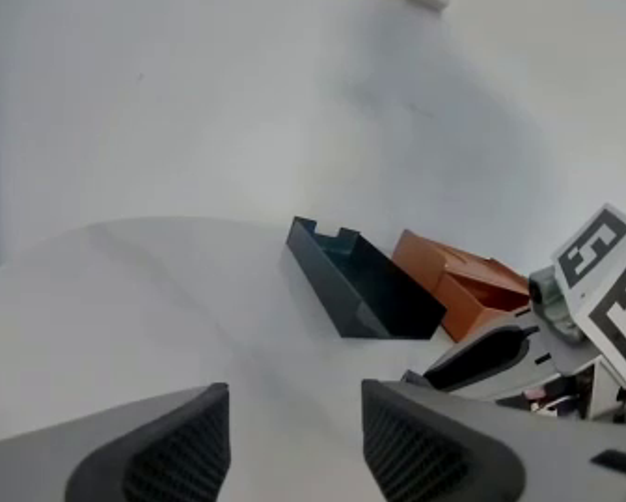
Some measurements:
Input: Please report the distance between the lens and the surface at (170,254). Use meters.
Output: Approximately 0.308 meters
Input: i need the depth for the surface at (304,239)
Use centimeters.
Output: Approximately 40.3 centimeters
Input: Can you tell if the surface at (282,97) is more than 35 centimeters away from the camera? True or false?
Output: True
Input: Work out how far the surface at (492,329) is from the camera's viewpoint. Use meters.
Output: Approximately 0.217 meters
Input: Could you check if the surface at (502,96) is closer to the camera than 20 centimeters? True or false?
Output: False
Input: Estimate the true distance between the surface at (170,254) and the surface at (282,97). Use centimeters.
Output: Approximately 39.0 centimeters
